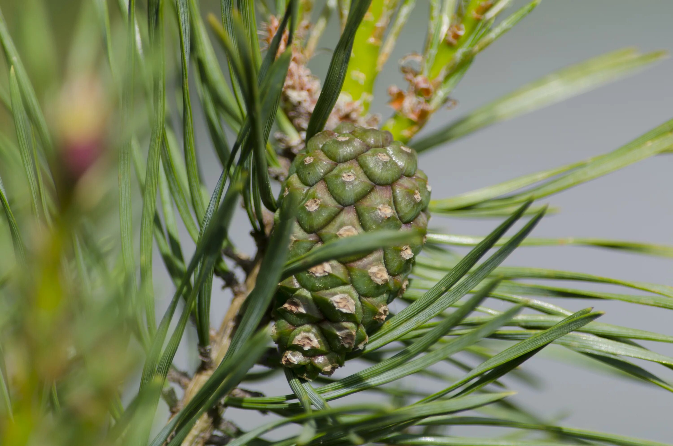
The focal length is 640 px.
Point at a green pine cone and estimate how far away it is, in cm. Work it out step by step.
Location: (339, 209)
Opposite edges: (313, 377), (373, 128)
Apparent span = √((373 − 313)² + (377 − 128)²) = 256 px
Physical span ≈ 4.0 cm
Depth = focal length × physical span ÷ apparent span = 640 × 4.0 ÷ 256 = 10.0 cm
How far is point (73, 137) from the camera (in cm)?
5.4
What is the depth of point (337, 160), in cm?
10.2
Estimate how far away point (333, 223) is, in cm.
9.9
